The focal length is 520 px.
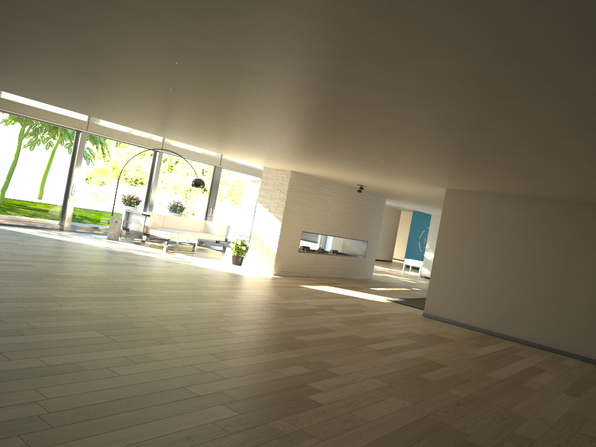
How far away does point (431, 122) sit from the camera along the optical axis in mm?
3668

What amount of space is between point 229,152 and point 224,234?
4318mm

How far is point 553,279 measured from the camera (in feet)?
22.1

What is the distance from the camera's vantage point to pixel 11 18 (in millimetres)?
2984

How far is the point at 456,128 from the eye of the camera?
3710 millimetres

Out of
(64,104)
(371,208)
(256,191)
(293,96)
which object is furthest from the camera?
(256,191)

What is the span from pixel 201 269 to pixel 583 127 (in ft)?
21.4

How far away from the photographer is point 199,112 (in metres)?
4.97

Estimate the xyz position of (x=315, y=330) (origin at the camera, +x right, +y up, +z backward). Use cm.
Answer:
(18, -118, -534)

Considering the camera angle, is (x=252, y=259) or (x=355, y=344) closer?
(x=355, y=344)

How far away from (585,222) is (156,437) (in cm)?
611

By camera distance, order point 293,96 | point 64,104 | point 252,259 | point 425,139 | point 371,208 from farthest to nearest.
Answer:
point 371,208
point 252,259
point 64,104
point 425,139
point 293,96

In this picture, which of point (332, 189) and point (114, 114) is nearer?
point (114, 114)

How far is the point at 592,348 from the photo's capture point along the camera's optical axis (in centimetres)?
639

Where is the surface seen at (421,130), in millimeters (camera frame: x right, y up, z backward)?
(950, 669, -3982)

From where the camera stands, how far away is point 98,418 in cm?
248

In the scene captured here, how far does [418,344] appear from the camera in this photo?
5577mm

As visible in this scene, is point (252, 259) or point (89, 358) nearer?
point (89, 358)

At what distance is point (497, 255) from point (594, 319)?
1.40m

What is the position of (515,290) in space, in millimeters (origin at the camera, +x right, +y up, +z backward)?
(2957, -994, -7001)

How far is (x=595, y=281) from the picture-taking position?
254 inches

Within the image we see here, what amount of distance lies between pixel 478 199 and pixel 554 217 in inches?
41.3

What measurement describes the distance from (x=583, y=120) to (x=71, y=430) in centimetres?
310
